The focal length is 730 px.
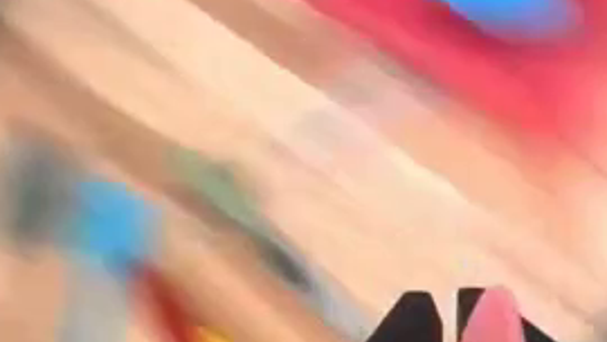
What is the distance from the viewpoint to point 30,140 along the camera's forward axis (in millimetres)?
600

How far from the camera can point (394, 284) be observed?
0.435 metres

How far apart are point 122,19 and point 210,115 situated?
5.34 inches

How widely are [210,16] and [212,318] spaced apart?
0.236 m

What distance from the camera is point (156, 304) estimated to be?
0.496 metres

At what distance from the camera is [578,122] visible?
42.5 cm

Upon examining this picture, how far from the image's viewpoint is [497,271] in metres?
0.412

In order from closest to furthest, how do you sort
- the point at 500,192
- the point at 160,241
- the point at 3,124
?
the point at 500,192, the point at 160,241, the point at 3,124

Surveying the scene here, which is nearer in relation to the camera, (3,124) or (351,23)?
(351,23)

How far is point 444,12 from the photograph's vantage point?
49.2cm

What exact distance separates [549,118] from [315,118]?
0.157 meters

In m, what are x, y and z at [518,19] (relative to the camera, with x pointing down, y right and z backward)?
(-0.099, 0.141, -0.467)

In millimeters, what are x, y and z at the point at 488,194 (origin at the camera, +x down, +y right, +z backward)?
(14, 113, -432)

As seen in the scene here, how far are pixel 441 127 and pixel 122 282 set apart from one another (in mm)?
243

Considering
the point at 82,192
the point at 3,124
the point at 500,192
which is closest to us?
the point at 500,192

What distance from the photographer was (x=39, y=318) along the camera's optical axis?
0.532m

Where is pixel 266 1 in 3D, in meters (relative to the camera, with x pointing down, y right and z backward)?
(-0.128, -0.026, -0.559)

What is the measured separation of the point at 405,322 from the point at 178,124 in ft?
1.547

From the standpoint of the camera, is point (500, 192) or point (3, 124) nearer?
point (500, 192)

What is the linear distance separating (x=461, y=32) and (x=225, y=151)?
183 mm

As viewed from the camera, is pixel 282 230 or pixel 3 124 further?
pixel 3 124

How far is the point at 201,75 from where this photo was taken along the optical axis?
1.829 ft

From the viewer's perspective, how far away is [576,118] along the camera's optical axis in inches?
16.79
